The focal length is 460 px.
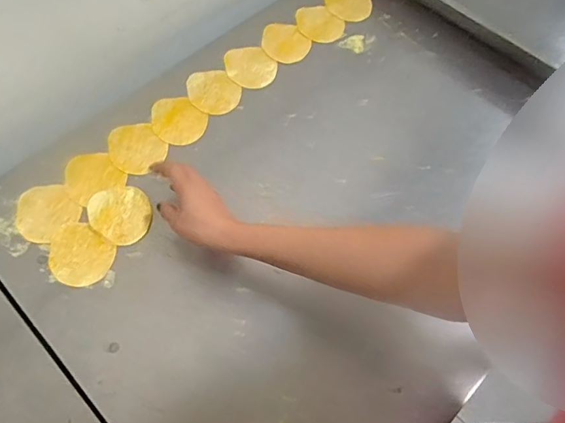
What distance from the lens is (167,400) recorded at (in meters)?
0.485

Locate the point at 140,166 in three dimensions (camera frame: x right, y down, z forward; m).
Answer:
(-0.192, -0.062, 0.626)

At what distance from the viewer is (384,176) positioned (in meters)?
0.628

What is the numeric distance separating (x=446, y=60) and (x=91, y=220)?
1.868ft

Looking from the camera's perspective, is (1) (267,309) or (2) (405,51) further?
(2) (405,51)

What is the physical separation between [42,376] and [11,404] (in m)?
0.039

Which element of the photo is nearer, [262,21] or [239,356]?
[239,356]

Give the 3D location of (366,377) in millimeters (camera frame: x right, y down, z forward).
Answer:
(95, 187, 512)

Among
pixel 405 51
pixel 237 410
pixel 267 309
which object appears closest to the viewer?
pixel 237 410

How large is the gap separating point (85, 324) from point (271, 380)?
8.74 inches

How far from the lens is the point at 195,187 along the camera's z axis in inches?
19.89

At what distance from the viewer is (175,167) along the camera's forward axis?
0.526 m

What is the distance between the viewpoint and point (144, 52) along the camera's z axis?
0.690 metres

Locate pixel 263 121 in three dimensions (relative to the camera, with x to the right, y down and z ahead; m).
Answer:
(-0.028, -0.130, 0.663)

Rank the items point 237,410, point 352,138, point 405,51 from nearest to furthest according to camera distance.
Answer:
point 237,410
point 352,138
point 405,51

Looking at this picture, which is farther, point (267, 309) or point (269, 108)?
point (269, 108)

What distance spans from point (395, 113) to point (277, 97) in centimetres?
17.5

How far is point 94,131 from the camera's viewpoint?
66.0 centimetres

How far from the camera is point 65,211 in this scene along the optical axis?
0.590 meters

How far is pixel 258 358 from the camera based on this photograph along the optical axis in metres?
0.516

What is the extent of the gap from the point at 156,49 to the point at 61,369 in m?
0.469

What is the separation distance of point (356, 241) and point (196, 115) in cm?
36.1

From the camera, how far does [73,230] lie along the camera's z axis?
1.897 feet
